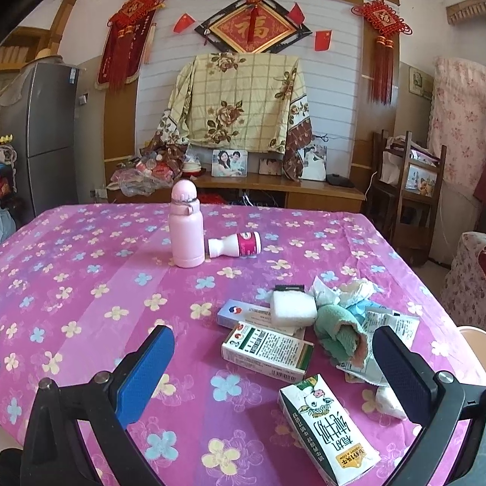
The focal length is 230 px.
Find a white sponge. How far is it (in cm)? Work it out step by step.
Pixel: (293, 310)
Endpoints: (270, 309), (316, 309)
Apparent size = 316 - 270 = 46 px
True size ≈ 6.1 cm
Depth = focal length × true size / apparent size = 230 × 6.1 / 46 = 30.5 cm
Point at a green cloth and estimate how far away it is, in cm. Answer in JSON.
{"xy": [339, 332], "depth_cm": 24.5}
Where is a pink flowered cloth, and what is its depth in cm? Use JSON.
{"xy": [82, 273], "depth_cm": 38.3}
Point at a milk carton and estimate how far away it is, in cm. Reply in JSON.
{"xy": [327, 418], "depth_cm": 17.6}
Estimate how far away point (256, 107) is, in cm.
134.3
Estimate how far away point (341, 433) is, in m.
0.161
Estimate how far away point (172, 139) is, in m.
1.338
